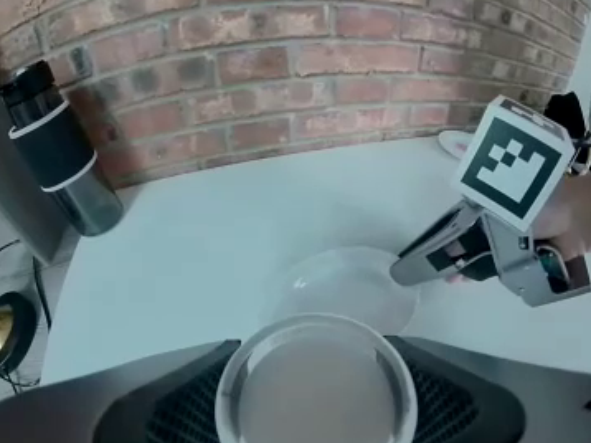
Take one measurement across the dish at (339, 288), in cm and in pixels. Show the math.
True size ≈ 16.8 cm
Edge pixels: (270, 283), (420, 291)
Size in pixels = sqrt((420 - 270)^2 + (291 - 283)^2) = 150 px
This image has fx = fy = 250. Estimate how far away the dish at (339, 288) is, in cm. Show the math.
Distance from the camera = focal length * true size / size in pixels = 250 * 16.8 / 150 = 28.0 cm
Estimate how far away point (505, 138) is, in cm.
13.4
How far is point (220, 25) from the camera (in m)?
0.284
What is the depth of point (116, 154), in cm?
35.6
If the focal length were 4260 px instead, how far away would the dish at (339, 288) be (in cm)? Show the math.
Distance from the camera = focal length * true size / size in pixels = 4260 * 16.8 / 150 = 477.1 cm
